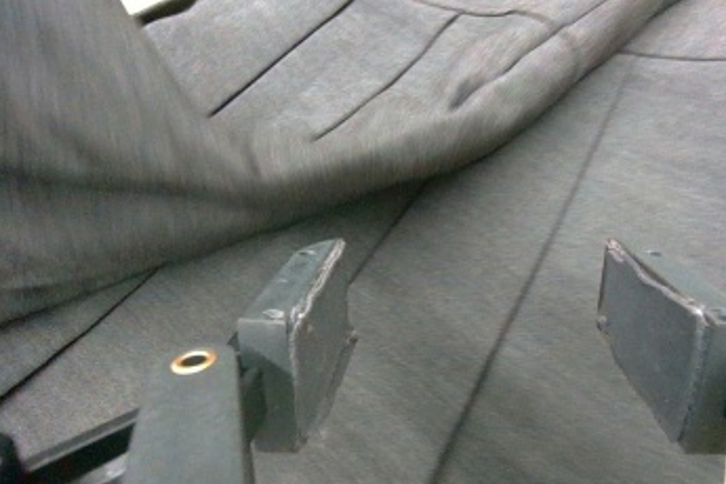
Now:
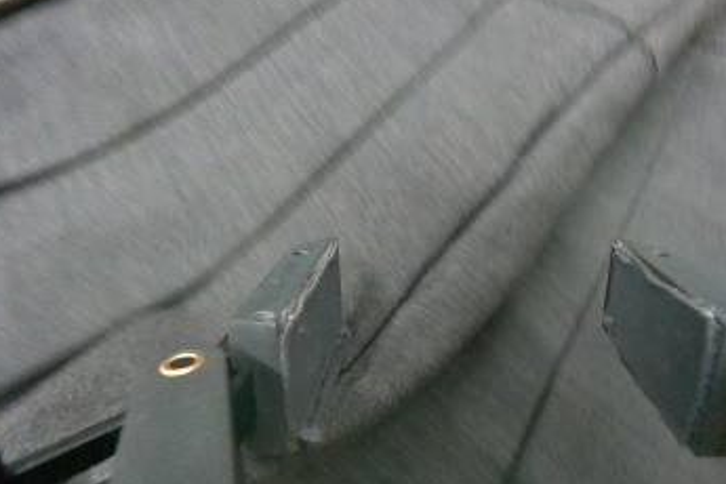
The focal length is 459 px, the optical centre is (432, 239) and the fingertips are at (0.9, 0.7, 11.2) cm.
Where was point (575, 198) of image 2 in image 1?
[519, 187]
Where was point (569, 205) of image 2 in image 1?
[513, 192]
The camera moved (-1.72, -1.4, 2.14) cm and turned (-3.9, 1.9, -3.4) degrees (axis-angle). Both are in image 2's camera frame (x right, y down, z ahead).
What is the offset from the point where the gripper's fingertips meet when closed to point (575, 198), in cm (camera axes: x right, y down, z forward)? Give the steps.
Same point in image 1: (519, 187)
Lens distortion: small
With the camera's turn undone = (519, 187) rotated by (3.9, -1.9, 3.4) degrees = (508, 160)
Disparity in x = 508 - 575 = -67 px
Pixels from centre = 508 - 432 = 76 px
Depth = (focal length · move right - pixels from centre · move ahead) / disparity = (459 · (-1.72) - 76 · 2.14) / (-67) = (-789.48 - 162.64) / (-67) = -952.12 / (-67) = 14.2 cm
Right of the camera = (x - centre x) · depth / focal length = (575 - 432) · 14.2 / 459 = 4.4 cm
Down from the camera = (y - centre y) · depth / focal length = (198 - 239) · 14.2 / 459 = -1.3 cm
Offset = (right, down, depth) - fingertips = (4.4, -1.3, 14.2) - (0.9, 0.7, 11.2) = (3.5, -2.0, 3.0) cm
Between the fingers? no
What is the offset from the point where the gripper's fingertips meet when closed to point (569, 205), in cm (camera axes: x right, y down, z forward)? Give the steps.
Same point in image 1: (513, 192)
Lens distortion: small
With the camera's turn undone = (513, 192) rotated by (3.9, -1.9, 3.4) degrees = (502, 165)
Disparity in x = 502 - 569 = -67 px
Pixels from centre = 502 - 432 = 70 px
Depth = (focal length · move right - pixels from centre · move ahead) / disparity = (459 · (-1.72) - 70 · 2.14) / (-67) = (-789.48 - 149.8) / (-67) = -939.28 / (-67) = 14.0 cm
Right of the camera = (x - centre x) · depth / focal length = (569 - 432) · 14.0 / 459 = 4.2 cm
Down from the camera = (y - centre y) · depth / focal length = (205 - 239) · 14.0 / 459 = -1.0 cm
Offset = (right, down, depth) - fingertips = (4.2, -1.0, 14.0) - (0.9, 0.7, 11.2) = (3.3, -1.7, 2.8) cm
Between the fingers? no
